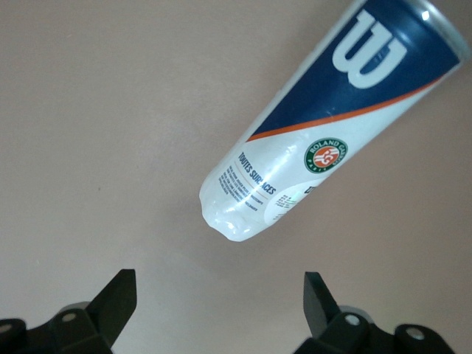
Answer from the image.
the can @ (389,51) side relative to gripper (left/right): right
